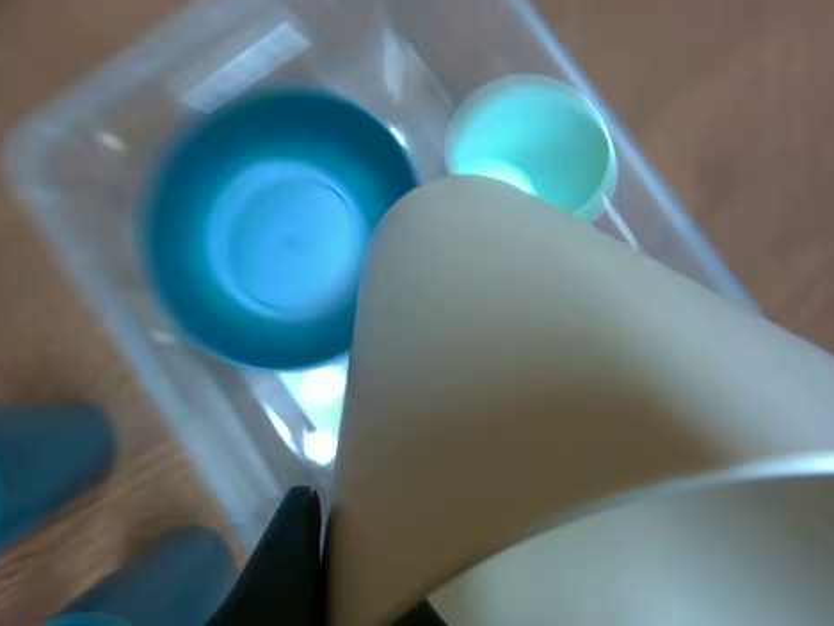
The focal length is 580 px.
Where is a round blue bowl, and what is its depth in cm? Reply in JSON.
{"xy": [278, 226], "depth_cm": 40.4}
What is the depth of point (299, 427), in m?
0.425
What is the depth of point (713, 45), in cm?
43.0
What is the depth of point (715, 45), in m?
0.430
